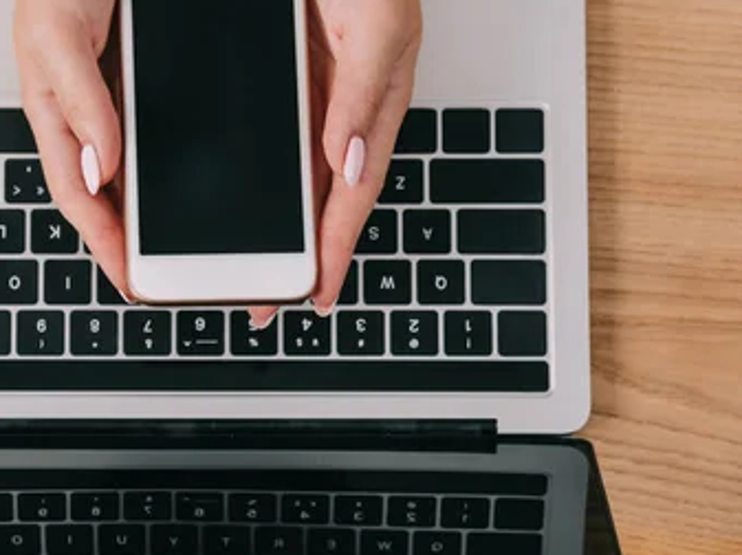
The range from the camera to the laptop keyboard at pixel (38, 298) is 69.1 centimeters.
The image puts the spot at pixel (393, 86) at a depth of 67.7 centimeters.
The range from the camera to the black keyboard key at pixel (487, 181) is 69.5 centimeters.
The white smartphone lies at roughly 65.7 centimeters from the camera.
In this image, the depth of the laptop is roughly 68.9 centimeters.
From where the picture was taken, the laptop screen at pixel (157, 536) is about 67.3 centimeters away.
In this image, the depth of the spot at pixel (602, 258) is roughly 71.4 centimeters.
